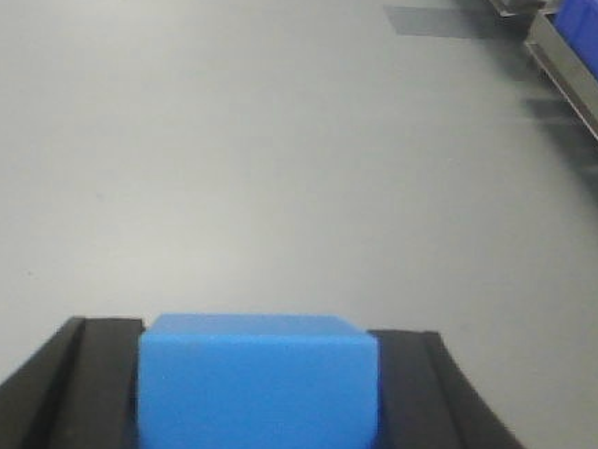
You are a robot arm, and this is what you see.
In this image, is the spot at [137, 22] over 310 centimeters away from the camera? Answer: No
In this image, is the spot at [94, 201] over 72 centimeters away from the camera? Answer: Yes
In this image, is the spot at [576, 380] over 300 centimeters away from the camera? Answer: No
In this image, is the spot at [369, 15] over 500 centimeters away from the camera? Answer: No
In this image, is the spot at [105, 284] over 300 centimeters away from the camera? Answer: No
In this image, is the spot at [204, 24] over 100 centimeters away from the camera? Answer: Yes
